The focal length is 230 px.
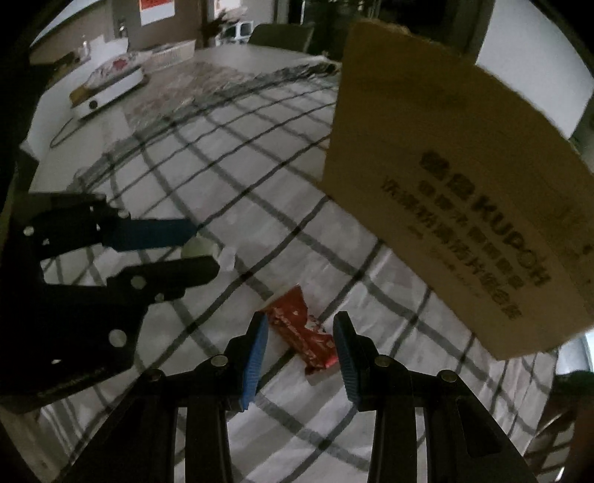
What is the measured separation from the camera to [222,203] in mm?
187

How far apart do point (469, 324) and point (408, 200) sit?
0.112 meters

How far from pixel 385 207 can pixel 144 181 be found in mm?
238

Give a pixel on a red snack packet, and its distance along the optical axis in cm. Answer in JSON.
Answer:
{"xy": [302, 333], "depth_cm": 12.4}

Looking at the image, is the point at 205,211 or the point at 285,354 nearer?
the point at 285,354

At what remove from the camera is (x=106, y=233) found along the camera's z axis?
0.088 meters

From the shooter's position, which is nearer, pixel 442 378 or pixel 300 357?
pixel 442 378

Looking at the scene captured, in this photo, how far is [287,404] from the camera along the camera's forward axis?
117 mm

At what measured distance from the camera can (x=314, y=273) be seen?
0.161m

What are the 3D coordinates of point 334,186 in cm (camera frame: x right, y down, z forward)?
(2.8, -5.7, 18.1)

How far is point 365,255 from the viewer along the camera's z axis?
6.75 inches

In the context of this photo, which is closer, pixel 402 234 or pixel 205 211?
pixel 402 234

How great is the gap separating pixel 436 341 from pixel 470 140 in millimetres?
137

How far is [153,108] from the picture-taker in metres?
0.296

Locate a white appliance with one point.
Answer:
[107,91]

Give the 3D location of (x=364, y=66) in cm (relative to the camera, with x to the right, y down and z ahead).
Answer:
(3.4, -10.2, 8.9)

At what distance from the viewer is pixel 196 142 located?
0.231m

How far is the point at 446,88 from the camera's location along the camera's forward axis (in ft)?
0.217

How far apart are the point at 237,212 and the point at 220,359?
13.0 cm
